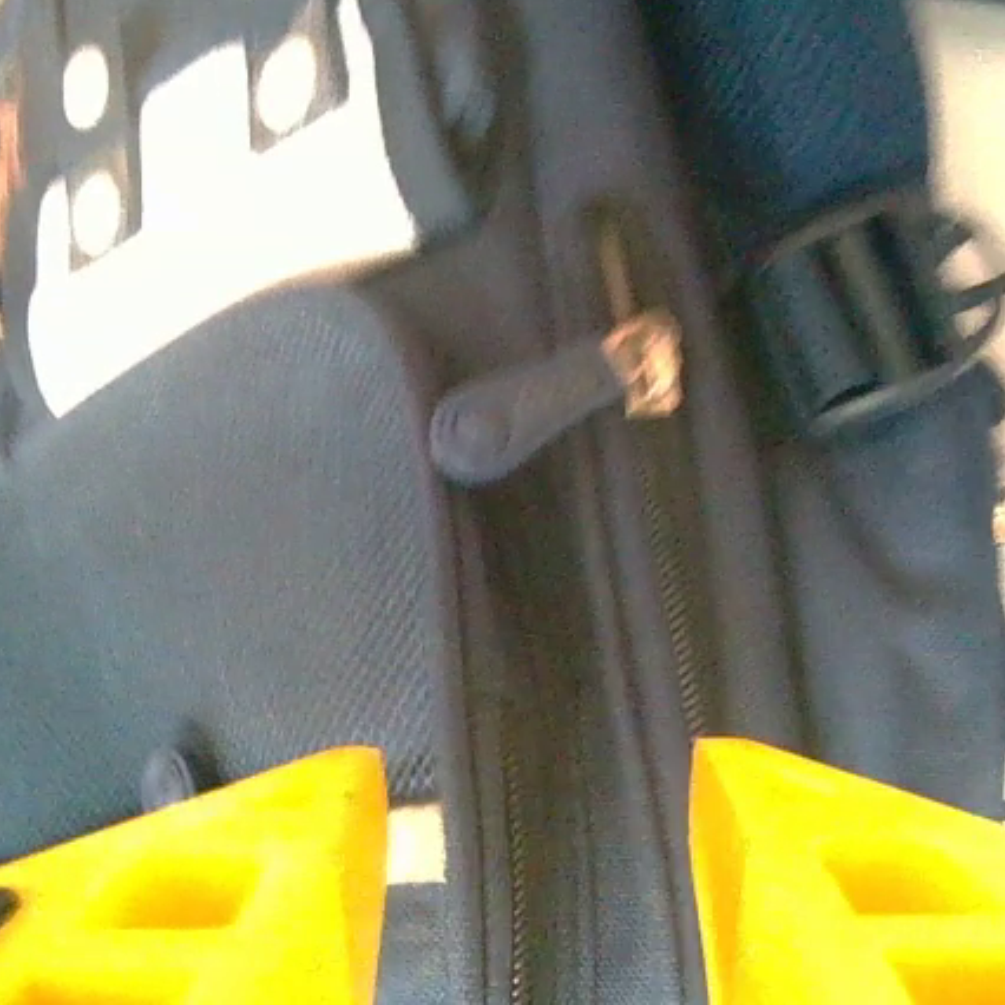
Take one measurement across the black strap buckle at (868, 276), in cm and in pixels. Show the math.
Physical size: about 3.4 cm
Opposite edges: (843, 206), (915, 401)
Size in pixels = sqrt((915 - 843)^2 + (401 - 206)^2) = 208 px
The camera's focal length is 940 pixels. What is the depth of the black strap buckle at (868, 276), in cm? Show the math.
Depth = focal length * physical size / size in pixels = 940 * 3.4 / 208 = 15.4 cm
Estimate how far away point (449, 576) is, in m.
0.13
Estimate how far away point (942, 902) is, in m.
0.07
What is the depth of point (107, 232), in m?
0.20
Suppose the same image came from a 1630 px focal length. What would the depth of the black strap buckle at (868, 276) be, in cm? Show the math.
Depth = focal length * physical size / size in pixels = 1630 * 3.4 / 208 = 26.6 cm
